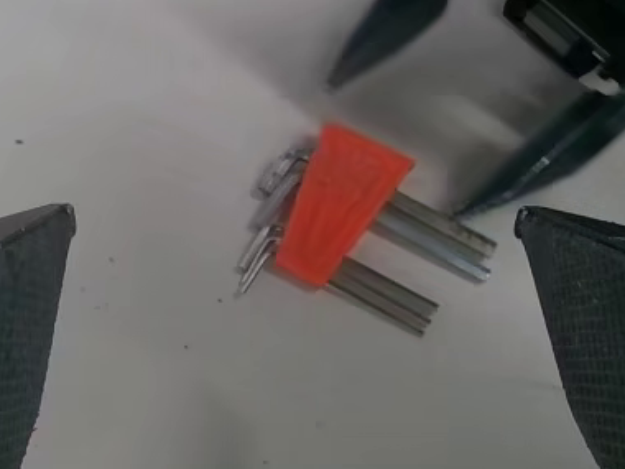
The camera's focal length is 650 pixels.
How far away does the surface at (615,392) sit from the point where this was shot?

83 mm

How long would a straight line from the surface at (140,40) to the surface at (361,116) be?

78 mm

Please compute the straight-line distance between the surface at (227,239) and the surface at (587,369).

111 mm

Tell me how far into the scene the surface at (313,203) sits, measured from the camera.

188 mm

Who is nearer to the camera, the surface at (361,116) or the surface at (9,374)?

the surface at (9,374)

